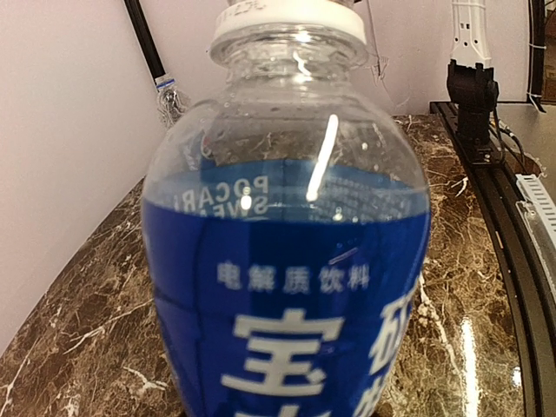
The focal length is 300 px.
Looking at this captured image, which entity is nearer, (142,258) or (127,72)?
(142,258)

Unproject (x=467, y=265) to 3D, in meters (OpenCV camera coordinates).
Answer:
(0.220, 0.063, 0.280)

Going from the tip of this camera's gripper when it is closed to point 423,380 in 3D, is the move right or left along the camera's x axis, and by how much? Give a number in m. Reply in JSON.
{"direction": "right", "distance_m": 0.130}

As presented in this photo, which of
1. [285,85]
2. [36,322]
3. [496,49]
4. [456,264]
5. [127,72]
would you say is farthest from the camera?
[127,72]

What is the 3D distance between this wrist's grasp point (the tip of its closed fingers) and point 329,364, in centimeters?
5.1

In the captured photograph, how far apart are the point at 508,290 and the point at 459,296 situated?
2.40 inches

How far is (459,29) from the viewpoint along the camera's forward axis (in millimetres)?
337

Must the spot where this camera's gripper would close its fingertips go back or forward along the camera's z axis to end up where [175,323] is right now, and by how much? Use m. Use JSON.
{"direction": "back", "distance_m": 0.039}

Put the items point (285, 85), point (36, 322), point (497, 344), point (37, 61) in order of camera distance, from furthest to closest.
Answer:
1. point (37, 61)
2. point (36, 322)
3. point (497, 344)
4. point (285, 85)

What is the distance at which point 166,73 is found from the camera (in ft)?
2.623

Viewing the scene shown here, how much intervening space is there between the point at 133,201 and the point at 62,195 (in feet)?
0.537

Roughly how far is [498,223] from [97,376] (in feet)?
1.762

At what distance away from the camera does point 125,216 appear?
0.571 meters

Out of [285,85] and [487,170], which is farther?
[487,170]

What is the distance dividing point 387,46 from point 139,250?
68.3 centimetres

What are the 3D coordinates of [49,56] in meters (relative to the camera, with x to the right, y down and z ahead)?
(-0.479, -0.329, 0.460)

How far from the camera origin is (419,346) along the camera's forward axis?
0.232m

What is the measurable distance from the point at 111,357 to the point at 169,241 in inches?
14.01

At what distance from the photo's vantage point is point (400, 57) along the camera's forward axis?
0.602m

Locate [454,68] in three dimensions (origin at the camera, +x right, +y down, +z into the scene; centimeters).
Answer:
(29.7, -22.8, 38.1)

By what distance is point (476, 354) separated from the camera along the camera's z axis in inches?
8.00

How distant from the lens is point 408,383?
0.682 feet

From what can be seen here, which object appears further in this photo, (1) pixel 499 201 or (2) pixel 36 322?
(2) pixel 36 322

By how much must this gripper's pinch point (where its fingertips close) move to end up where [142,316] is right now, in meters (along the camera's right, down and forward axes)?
(-0.169, 0.085, 0.255)

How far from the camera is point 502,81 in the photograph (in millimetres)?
541

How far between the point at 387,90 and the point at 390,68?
0.059 m

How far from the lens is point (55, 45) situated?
18.48 inches
